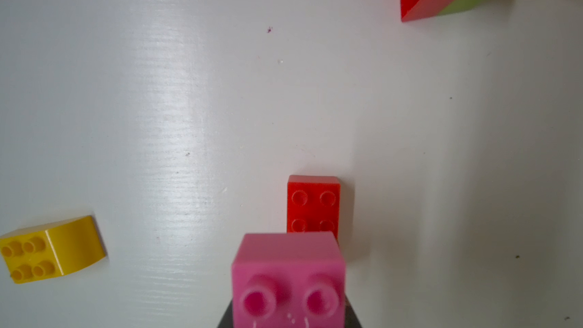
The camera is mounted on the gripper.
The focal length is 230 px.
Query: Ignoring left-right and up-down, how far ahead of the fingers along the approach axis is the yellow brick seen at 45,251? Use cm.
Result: Something like 5.0cm.
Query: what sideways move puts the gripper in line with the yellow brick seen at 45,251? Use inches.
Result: Looks like 6.2in left.
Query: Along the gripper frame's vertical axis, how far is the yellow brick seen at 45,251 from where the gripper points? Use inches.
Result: It's 0.8in down.
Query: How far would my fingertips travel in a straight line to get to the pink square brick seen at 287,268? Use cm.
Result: I estimate 4.1cm.
